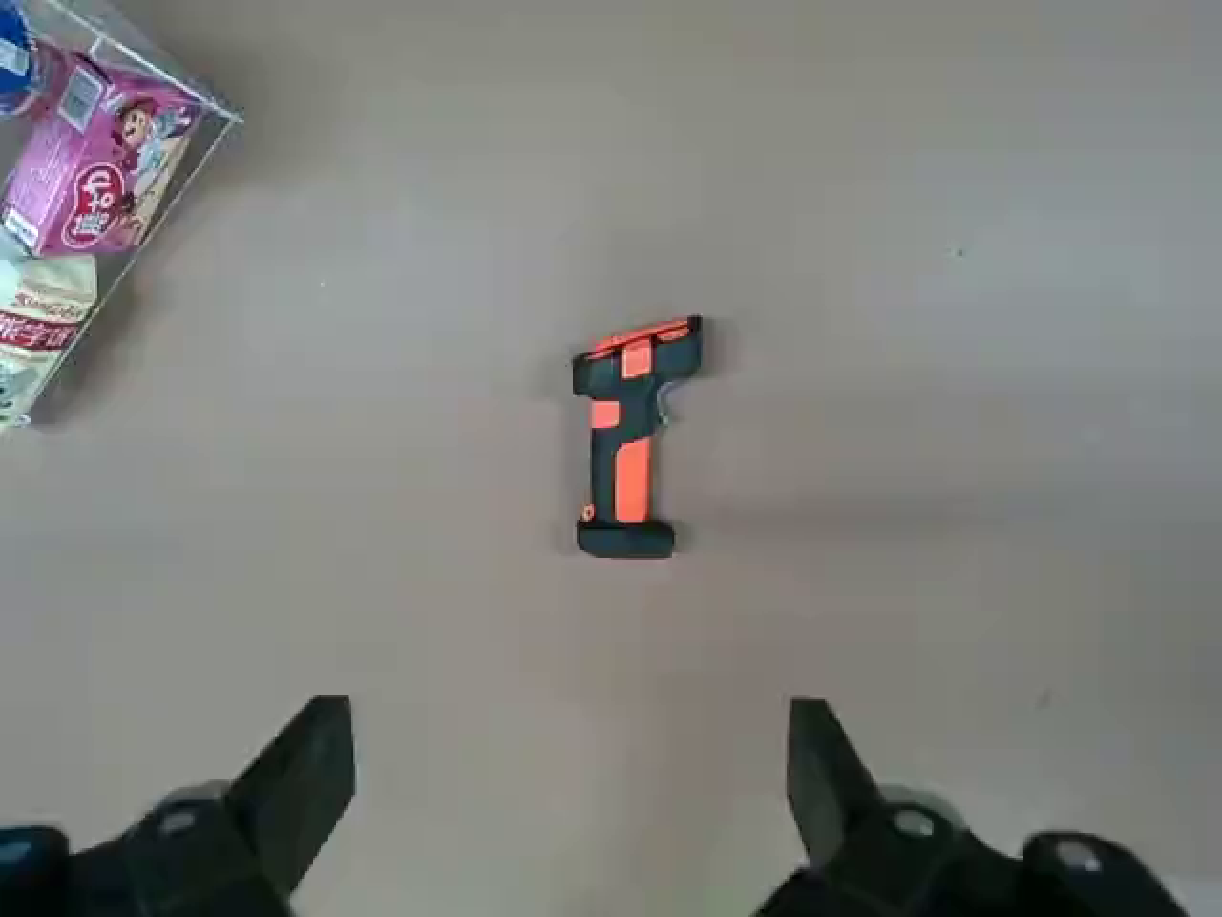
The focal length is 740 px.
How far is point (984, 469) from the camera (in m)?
0.606
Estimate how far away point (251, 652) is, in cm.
65.5
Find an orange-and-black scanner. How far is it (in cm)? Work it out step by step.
Pixel: (625, 373)
Edge pixels: (637, 329), (637, 556)
Apparent span = 556 - 329 = 227 px
Actual span ≈ 18.3 cm
Depth = focal length * actual span / apparent span = 740 * 18.3 / 227 = 59.7 cm
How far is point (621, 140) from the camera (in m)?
0.574
